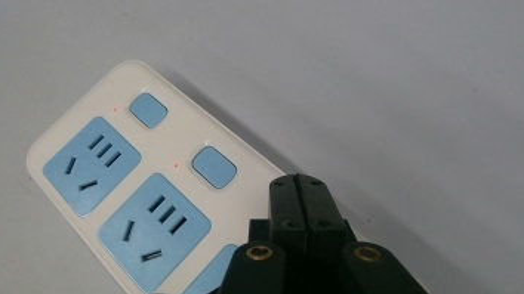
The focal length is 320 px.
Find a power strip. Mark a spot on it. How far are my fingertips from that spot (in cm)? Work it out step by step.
Where the fingertips would meet: at (286, 195), depth ≈ 11.2 cm
Power strip: at (119, 183), depth ≈ 12.8 cm
Ahead = object depth − fingertip depth = 12.8 − 11.2 = 1.6 cm
Right of the fingertips ≈ -6.6 cm
Down from the fingertips ≈ -0.4 cm
Total distance = √(ahead² + right² + down²) = √(1.6² + (-6.6)² + (-0.4)²) = 6.8 cm
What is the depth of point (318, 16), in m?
0.17
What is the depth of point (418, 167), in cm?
13.9
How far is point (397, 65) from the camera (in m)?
0.16
